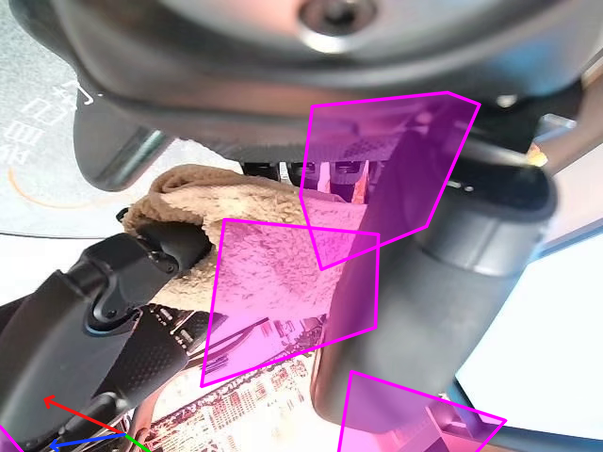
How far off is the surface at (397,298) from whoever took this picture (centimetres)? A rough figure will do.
6 centimetres
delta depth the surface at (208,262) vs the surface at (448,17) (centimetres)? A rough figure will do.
7 centimetres
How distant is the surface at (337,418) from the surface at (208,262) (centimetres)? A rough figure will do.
7 centimetres
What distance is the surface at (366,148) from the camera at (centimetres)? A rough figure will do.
7 centimetres
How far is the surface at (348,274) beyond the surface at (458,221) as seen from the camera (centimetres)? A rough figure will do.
3 centimetres
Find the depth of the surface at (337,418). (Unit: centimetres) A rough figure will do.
10 centimetres
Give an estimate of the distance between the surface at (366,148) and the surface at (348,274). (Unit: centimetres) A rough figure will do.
3 centimetres
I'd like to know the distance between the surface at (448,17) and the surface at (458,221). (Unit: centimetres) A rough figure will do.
3 centimetres
